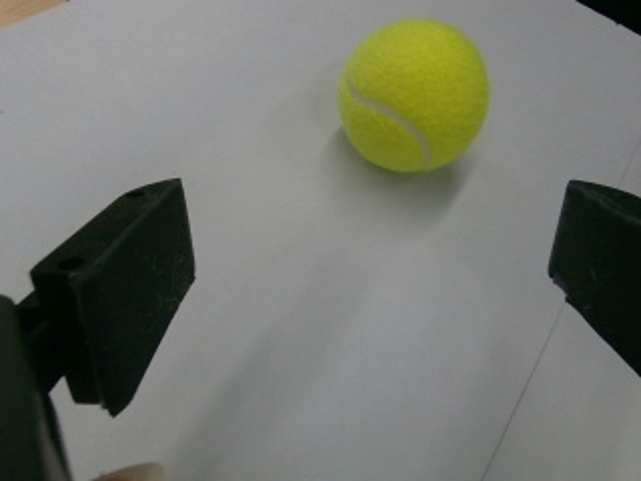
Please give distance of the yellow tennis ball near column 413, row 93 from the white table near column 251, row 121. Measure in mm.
about 87 millimeters
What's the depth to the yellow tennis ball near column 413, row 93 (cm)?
about 16.7 centimeters
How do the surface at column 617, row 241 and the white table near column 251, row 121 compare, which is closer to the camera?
the surface at column 617, row 241
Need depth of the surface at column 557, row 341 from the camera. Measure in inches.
about 7.1 inches
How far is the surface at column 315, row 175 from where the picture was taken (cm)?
about 20.7 centimeters
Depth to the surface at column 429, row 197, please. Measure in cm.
about 21.0 centimeters
